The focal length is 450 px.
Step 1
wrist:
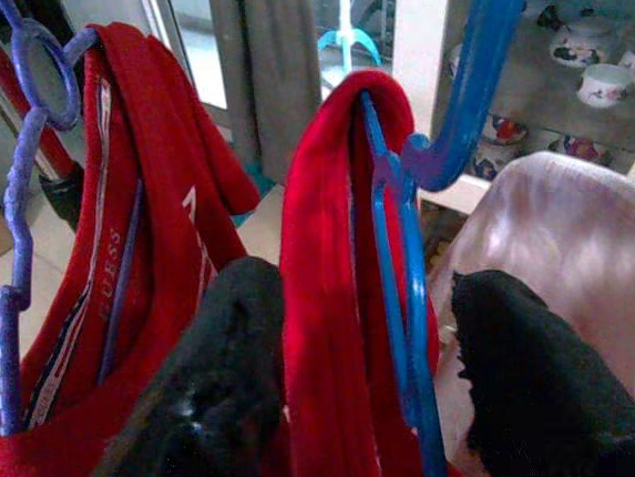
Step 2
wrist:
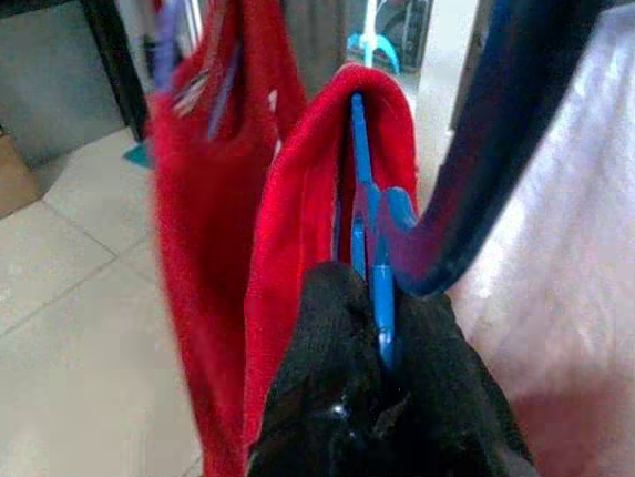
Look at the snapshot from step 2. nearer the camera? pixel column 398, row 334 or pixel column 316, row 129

Pixel column 398, row 334

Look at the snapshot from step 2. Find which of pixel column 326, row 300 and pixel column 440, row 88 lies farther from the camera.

Pixel column 440, row 88

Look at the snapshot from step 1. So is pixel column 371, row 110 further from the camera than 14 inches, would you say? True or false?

False

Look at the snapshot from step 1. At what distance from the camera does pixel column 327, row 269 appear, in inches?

6.4 inches

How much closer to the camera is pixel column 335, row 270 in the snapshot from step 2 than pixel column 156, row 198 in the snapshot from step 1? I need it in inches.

7.9 inches

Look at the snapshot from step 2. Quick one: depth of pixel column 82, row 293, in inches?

41.3 inches

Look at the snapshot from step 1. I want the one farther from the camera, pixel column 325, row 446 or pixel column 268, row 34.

Pixel column 268, row 34

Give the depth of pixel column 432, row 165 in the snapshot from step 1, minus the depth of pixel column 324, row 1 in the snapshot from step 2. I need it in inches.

-32.9 inches

